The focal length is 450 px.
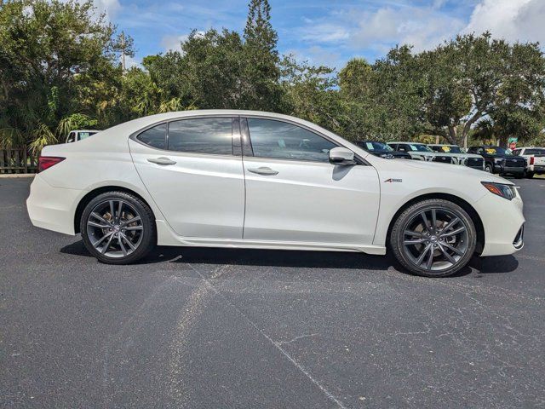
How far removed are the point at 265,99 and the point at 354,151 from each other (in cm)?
1916

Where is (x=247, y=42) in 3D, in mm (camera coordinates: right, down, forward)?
(-1372, -8857, 24781)

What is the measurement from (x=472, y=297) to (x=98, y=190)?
381cm

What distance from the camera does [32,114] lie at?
1731cm

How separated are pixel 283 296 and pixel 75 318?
1677 millimetres

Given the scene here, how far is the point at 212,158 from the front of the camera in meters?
4.60

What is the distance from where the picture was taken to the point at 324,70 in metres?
26.8

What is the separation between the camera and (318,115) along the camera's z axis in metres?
27.5

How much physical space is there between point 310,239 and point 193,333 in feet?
5.58

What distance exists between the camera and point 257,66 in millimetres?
22047

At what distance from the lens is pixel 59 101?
58.9 feet

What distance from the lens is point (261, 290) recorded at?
13.5ft

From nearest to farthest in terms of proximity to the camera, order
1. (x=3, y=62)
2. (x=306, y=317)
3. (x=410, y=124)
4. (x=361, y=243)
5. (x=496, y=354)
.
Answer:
(x=496, y=354) < (x=306, y=317) < (x=361, y=243) < (x=3, y=62) < (x=410, y=124)

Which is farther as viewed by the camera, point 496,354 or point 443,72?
point 443,72

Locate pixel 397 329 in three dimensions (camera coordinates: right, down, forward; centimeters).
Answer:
(91, 91, 333)

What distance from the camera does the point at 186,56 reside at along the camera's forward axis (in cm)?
2270

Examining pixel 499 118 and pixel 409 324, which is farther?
pixel 499 118

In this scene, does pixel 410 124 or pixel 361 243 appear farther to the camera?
pixel 410 124

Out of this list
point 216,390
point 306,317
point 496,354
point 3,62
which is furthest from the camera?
point 3,62

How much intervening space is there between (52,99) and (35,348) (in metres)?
17.1

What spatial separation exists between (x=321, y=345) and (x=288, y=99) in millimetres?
22531

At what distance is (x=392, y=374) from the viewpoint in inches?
107

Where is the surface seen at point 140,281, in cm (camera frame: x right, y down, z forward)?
(-125, 73, 429)
